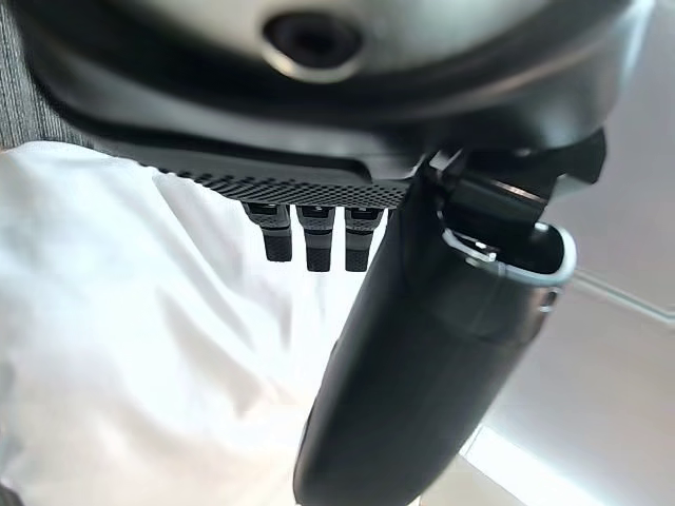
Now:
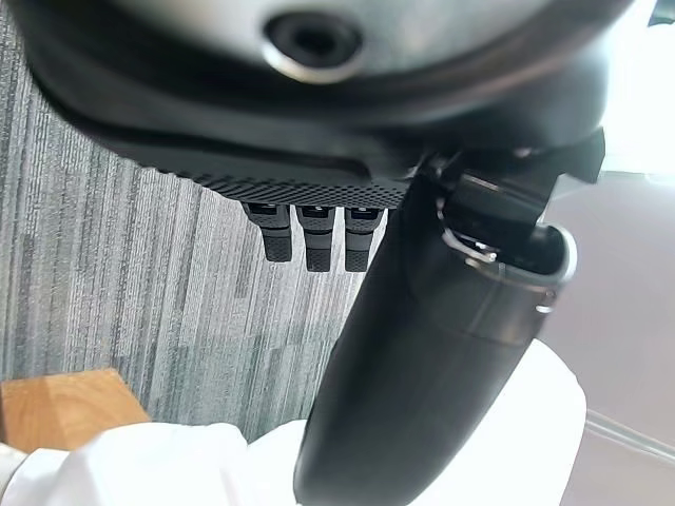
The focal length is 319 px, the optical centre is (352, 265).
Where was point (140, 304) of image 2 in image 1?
hidden
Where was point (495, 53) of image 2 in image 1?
on the gripper
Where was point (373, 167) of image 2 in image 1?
on the gripper
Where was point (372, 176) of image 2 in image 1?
on the gripper
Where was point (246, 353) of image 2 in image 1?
hidden
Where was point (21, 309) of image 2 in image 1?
out of view
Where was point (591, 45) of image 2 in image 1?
on the gripper
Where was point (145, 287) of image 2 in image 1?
hidden
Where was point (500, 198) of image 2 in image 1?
on the gripper
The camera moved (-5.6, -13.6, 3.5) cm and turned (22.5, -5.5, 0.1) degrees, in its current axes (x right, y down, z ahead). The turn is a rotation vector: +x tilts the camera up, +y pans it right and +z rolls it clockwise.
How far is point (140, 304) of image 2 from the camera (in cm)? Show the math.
Same point in image 1: hidden, so can't triangulate
Depth: about 59.3 cm
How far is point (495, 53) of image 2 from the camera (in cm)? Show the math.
Same point in image 1: it moves with the camera, so can't triangulate
Depth: about 4.3 cm
